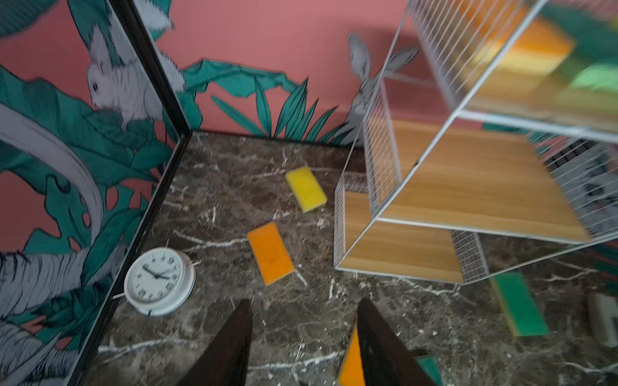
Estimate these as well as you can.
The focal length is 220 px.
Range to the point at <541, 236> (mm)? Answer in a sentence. The depth is 294 mm.
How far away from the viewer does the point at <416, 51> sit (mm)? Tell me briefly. Roughly 495 mm from the viewpoint.
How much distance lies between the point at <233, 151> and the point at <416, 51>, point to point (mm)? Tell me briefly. Around 523 mm.
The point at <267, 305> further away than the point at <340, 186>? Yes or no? no
